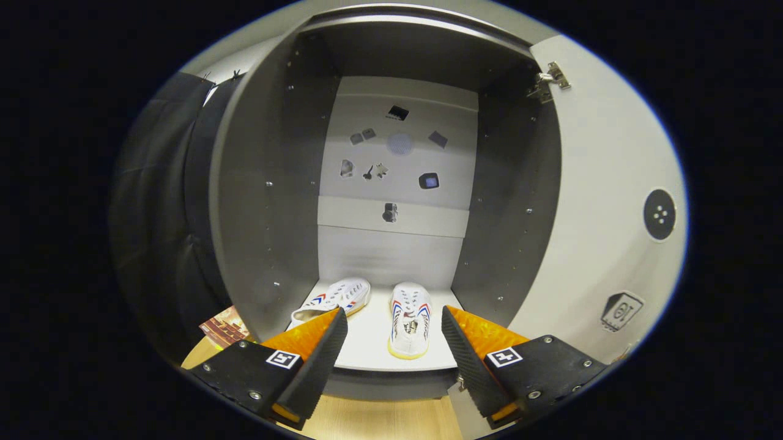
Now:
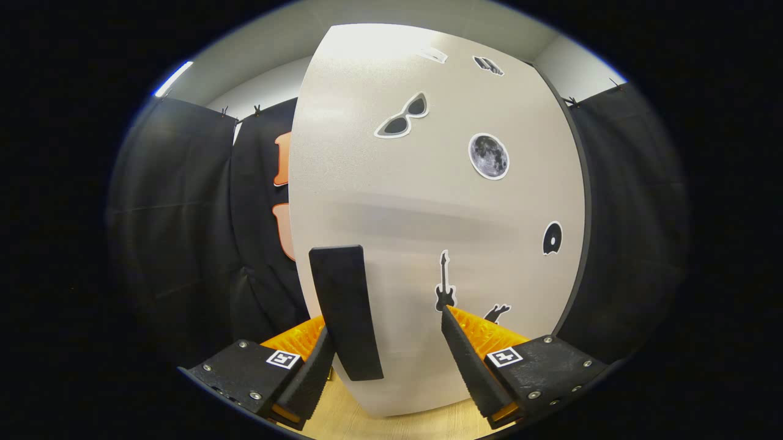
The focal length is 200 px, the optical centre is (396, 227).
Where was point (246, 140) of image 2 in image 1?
[215, 103]
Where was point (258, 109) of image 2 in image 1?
[237, 73]
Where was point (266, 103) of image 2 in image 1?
[244, 68]
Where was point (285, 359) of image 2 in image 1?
on the gripper
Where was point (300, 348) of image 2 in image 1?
on the gripper
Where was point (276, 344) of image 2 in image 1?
on the gripper
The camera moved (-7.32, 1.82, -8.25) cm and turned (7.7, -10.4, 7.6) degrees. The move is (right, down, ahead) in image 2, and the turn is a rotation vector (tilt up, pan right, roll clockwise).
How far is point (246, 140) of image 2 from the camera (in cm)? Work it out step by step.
Same point in image 1: (215, 103)
Lens distortion: too large to triangulate
Estimated depth ≈ 78.4 cm
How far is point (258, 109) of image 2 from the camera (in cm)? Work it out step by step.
Same point in image 1: (237, 73)
Lens distortion: too large to triangulate
Estimated depth ≈ 80.1 cm
